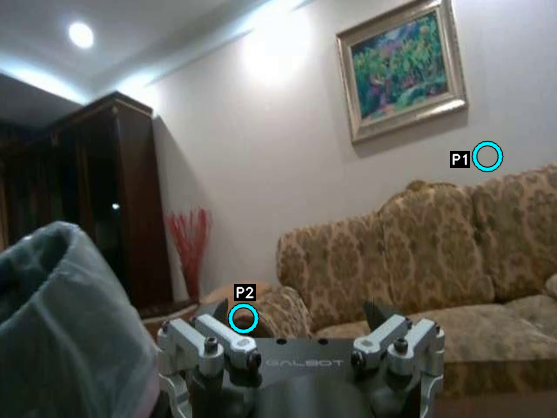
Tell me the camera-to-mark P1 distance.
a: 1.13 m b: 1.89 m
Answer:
b
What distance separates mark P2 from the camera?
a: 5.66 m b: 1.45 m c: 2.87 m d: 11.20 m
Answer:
b
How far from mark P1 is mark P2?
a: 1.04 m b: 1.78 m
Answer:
b
